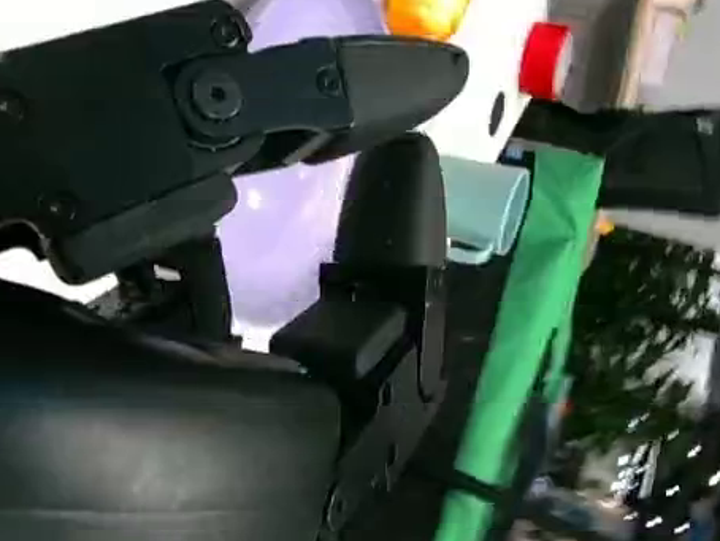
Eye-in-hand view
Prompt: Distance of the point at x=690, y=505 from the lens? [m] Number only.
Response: 4.5

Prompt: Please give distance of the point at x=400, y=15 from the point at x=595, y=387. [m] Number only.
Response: 3.7

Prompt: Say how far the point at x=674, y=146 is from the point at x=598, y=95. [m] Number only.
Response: 0.5

